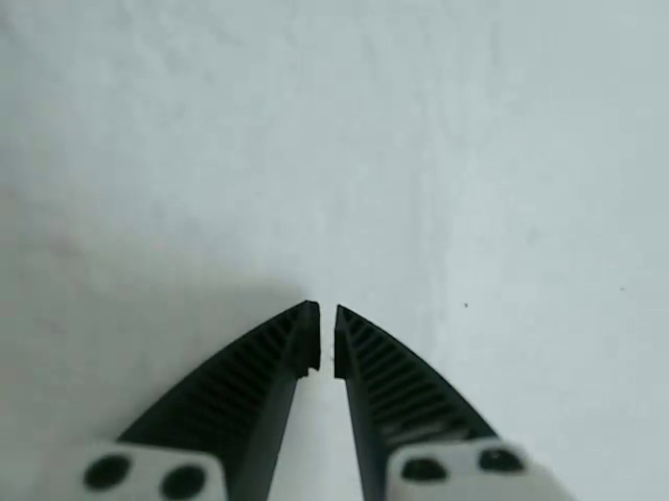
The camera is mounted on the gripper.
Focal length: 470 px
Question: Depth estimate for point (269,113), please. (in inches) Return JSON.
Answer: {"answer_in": 5.4}

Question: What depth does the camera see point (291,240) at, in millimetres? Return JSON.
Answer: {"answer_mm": 137}

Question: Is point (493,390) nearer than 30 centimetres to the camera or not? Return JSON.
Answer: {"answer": true}

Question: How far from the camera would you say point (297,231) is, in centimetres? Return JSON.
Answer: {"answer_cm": 13.7}

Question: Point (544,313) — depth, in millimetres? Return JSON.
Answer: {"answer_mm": 151}

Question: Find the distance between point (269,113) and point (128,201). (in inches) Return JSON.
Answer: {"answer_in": 1.8}

